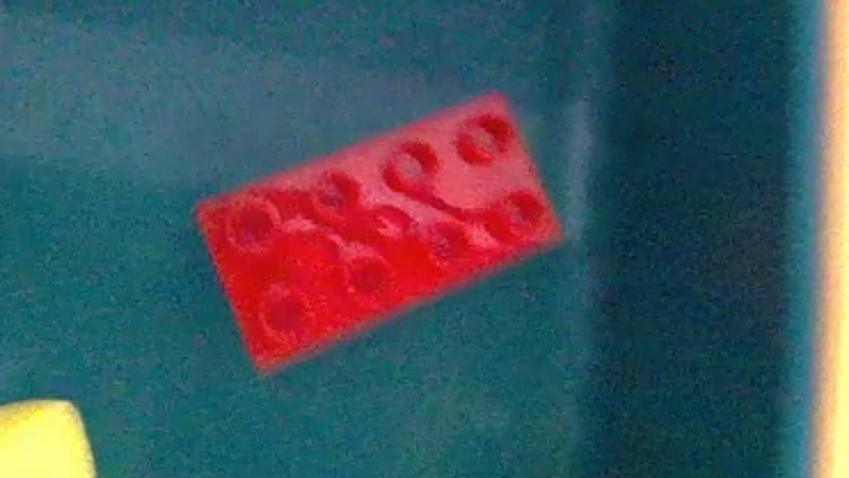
in-plane offset from the gripper axis to the dark teal tray @ (696, 28) - right 4 centimeters and up 1 centimeter
end effector to the dark teal tray @ (696, 28) axial - 10 centimeters
